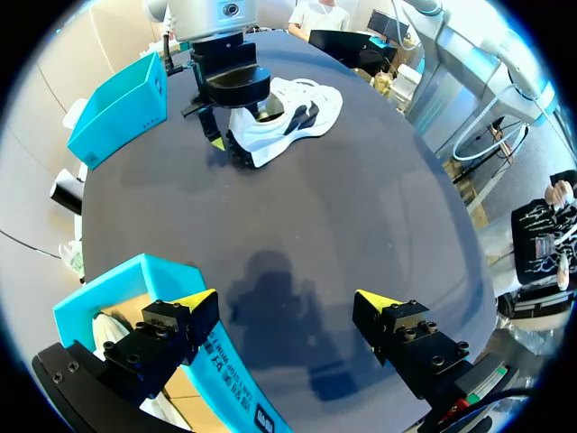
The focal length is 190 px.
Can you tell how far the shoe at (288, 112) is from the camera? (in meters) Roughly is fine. 0.29
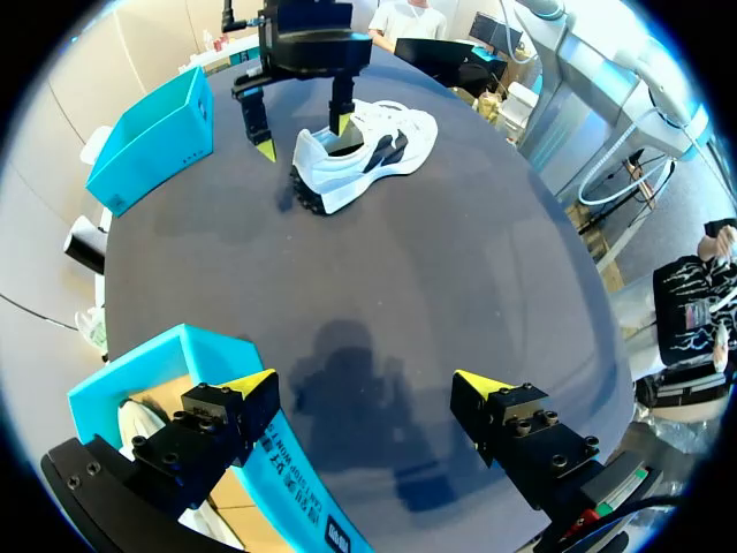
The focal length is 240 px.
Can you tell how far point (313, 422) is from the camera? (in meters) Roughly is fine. 0.25
